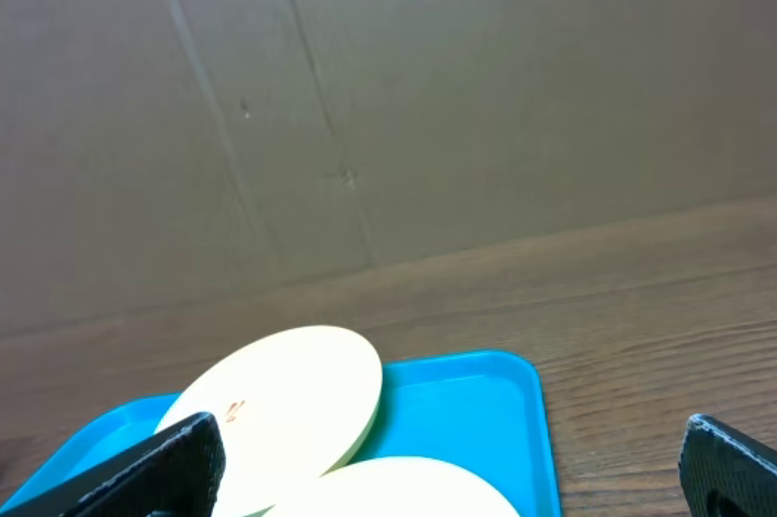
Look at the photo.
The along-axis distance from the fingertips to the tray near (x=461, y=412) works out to 0.209 m.
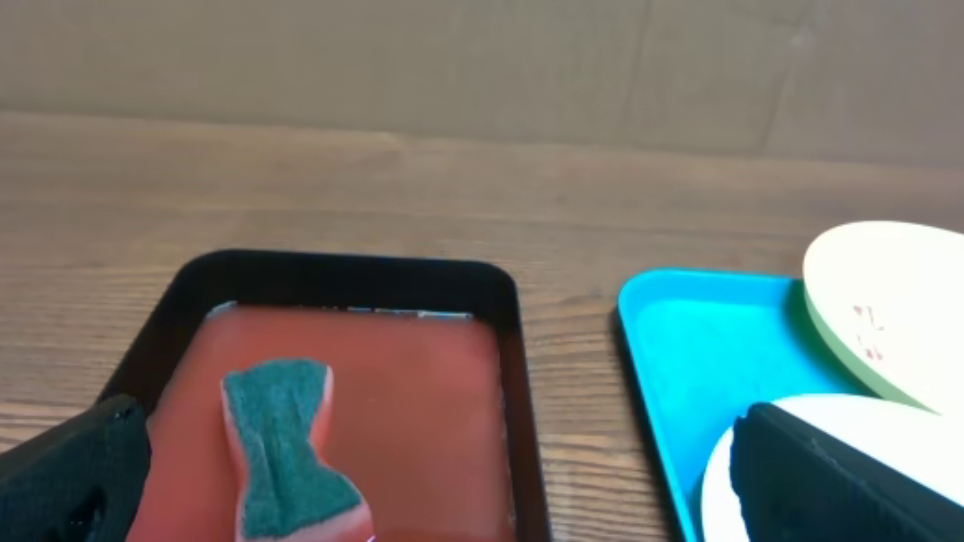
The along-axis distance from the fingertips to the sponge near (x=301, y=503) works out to 0.087 m.
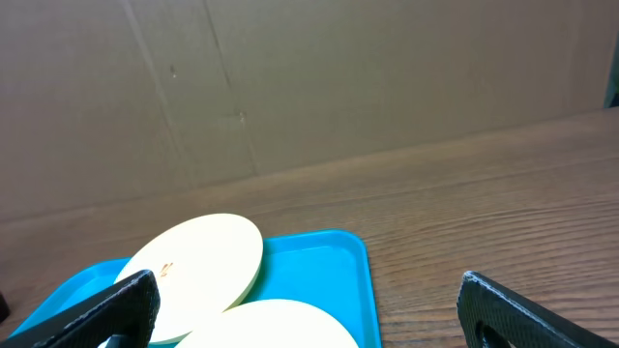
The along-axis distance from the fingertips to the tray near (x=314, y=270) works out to 0.210 m.
